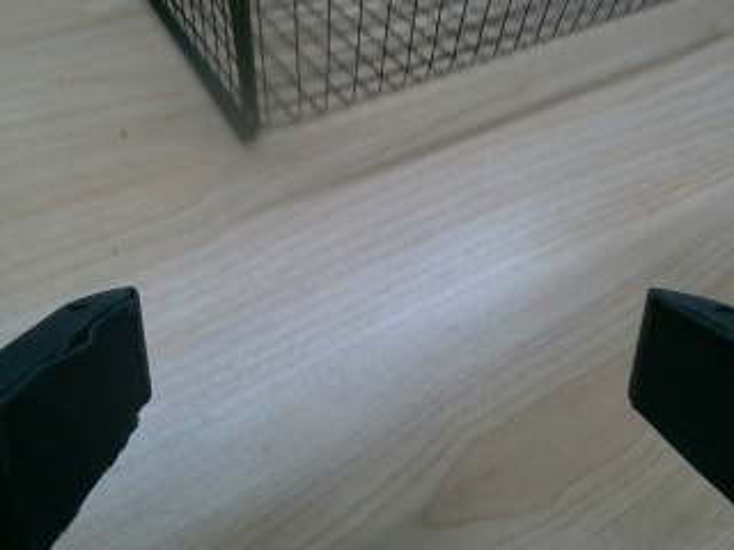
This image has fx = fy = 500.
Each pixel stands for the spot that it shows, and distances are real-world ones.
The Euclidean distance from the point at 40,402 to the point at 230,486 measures 0.08 m.
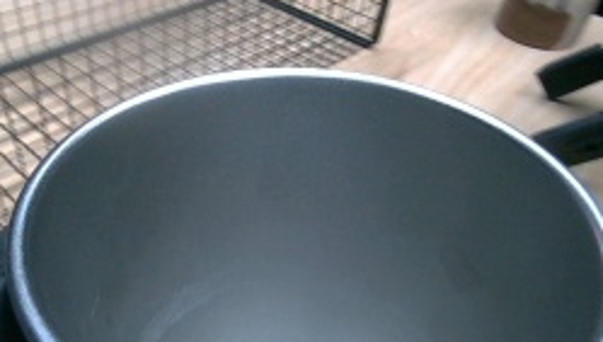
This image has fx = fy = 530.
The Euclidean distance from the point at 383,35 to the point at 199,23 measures 0.14 m.
